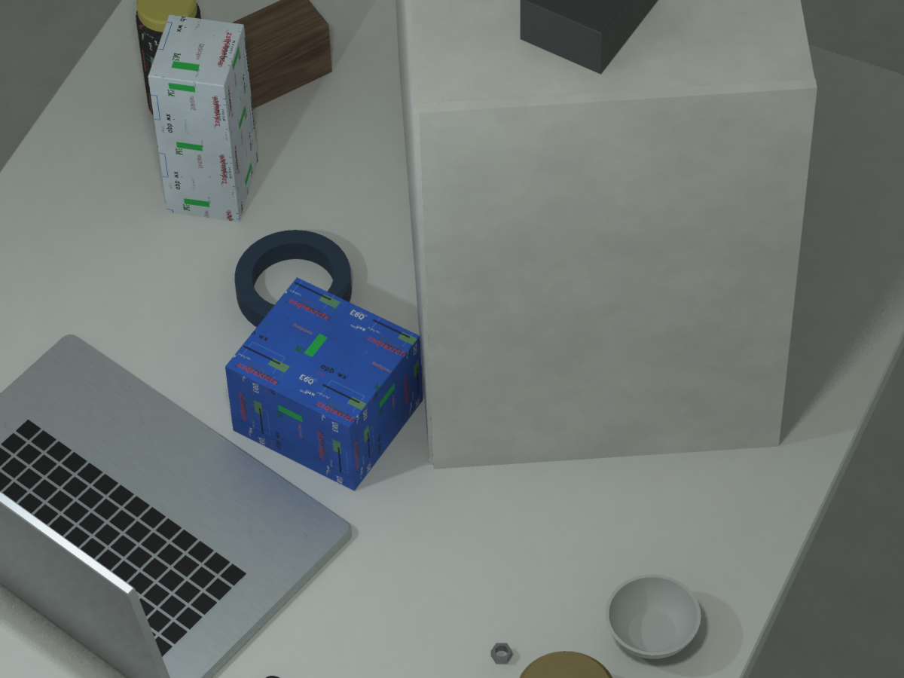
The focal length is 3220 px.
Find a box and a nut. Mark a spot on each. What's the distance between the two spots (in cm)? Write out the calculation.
Box: pixel (325, 383), depth ~ 281.2 cm
Nut: pixel (501, 648), depth ~ 275.6 cm
Gap in the image plane ~ 27.3 cm
Depth gap = 281.2 - 275.6 = 5.6 cm
Total distance = sqrt(gap in the image plane**2 + depth gap**2) = sqrt(27.3**2 + 5.6**2) = 27.9 cm
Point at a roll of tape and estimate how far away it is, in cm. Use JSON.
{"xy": [284, 251], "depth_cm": 301.1}
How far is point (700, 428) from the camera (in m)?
2.852
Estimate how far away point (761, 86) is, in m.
2.500
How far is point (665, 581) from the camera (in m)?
2.766
